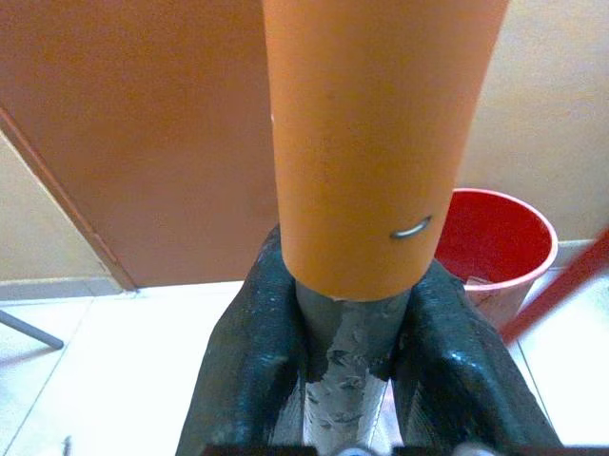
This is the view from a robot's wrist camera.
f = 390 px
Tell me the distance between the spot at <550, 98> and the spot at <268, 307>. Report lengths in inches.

Around 31.3 inches, point to point.

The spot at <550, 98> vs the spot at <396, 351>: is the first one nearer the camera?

no

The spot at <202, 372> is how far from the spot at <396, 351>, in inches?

1.4 inches or so.

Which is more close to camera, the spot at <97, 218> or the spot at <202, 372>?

The nearer one is the spot at <202, 372>.

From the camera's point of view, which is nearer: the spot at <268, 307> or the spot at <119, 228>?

The nearer one is the spot at <268, 307>.

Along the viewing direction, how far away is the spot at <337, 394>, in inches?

3.1 inches or so.

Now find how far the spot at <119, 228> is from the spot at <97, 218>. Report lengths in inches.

I get 2.1 inches.

